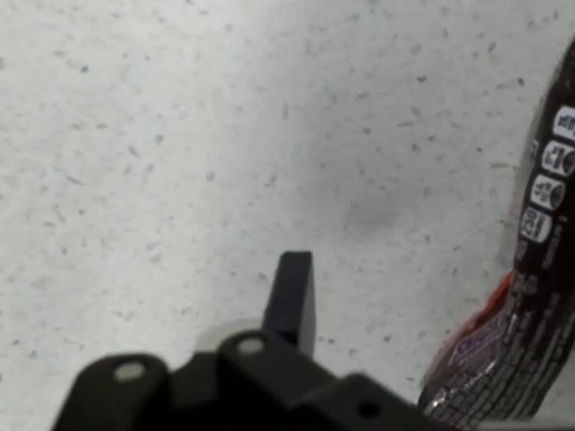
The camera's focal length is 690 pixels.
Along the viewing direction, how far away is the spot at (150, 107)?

About 183 millimetres.

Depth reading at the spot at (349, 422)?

About 86 millimetres.

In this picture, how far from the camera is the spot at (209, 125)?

About 184 millimetres.

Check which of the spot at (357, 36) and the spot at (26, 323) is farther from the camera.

The spot at (26, 323).

